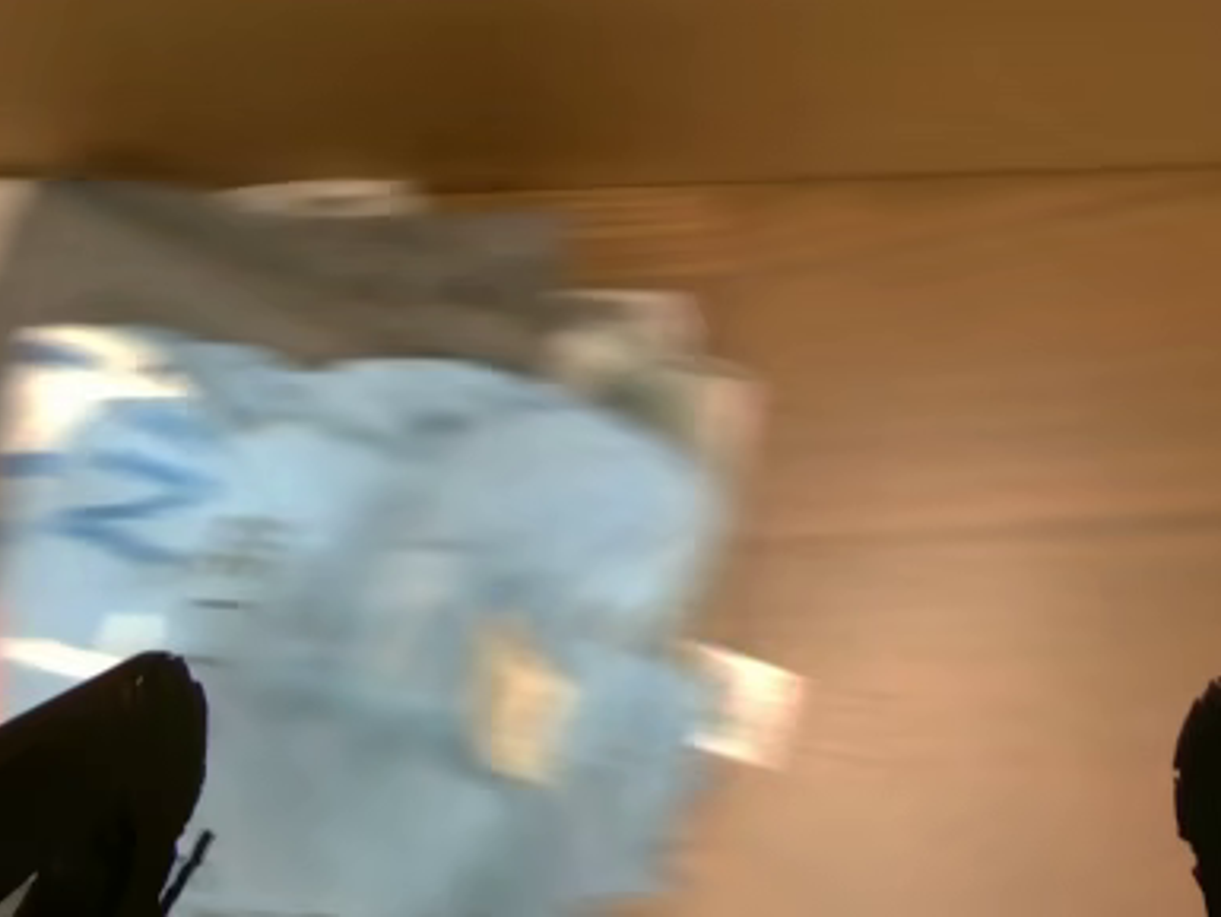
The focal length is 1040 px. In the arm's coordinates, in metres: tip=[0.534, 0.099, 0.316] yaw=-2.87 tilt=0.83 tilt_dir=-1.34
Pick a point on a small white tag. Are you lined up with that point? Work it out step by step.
Small white tag: at (762, 693)
Where the gripper would land if it went straight down: (654, 734)
Gap right in the image ~ 0.043 m
Gap up in the image ~ 0.016 m
Image right, in the arm's axes = (cos(yaw), sin(yaw)) = (cos(-2.87), sin(-2.87)) = (-0.963, -0.268)
Image up, in the arm's axes = (-sin(yaw), cos(yaw)) = (0.268, -0.963)
Move = gap right * image right + gap up * image up = 0.043 * (-0.963, -0.268) + 0.016 * (0.268, -0.963) = (-0.037, -0.027) m
Goal = tip + move = (0.534, 0.099) + (-0.037, -0.027) = (0.497, 0.072) m
Distance to move = sqrt((-0.037)**2 + (-0.027)**2) = 0.046 m
Lined up (within 0.02 m)? 0.046 >= 0.02, so no
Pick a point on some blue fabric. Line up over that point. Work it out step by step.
Blue fabric: at (347, 515)
Where the gripper would land if it went straight down: (654, 734)
Gap right in the image ~ -0.093 m
Gap up in the image ~ 0.059 m
Image right, in the arm's axes = (cos(yaw), sin(yaw)) = (cos(-2.87), sin(-2.87)) = (-0.963, -0.268)
Image up, in the arm's axes = (-sin(yaw), cos(yaw)) = (0.268, -0.963)
Move = gap right * image right + gap up * image up = -0.093 * (-0.963, -0.268) + 0.059 * (0.268, -0.963) = (0.105, -0.032) m
Goal = tip + move = (0.534, 0.099) + (0.105, -0.032) = (0.639, 0.067) m
Distance to move = sqrt(0.105**2 + (-0.032)**2) = 0.110 m
Already lined up (within 0.02 m)? 0.110 >= 0.02, so no
